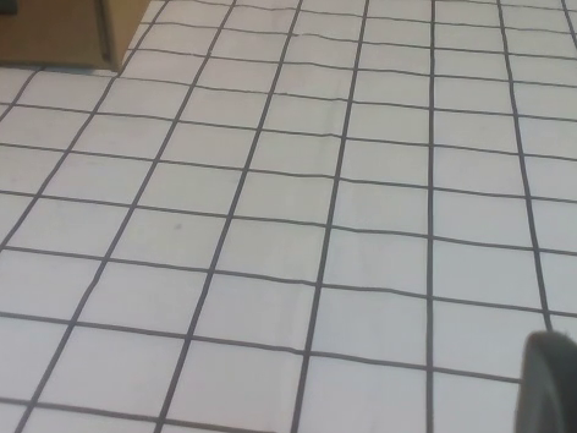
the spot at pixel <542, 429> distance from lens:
8.5 cm
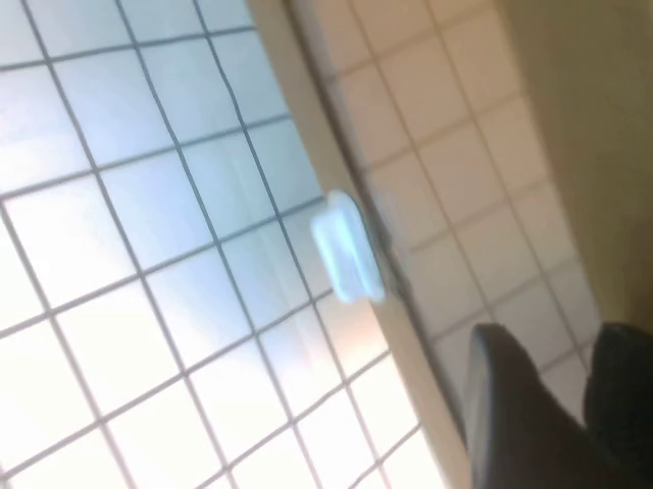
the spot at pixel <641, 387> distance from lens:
9.8 cm
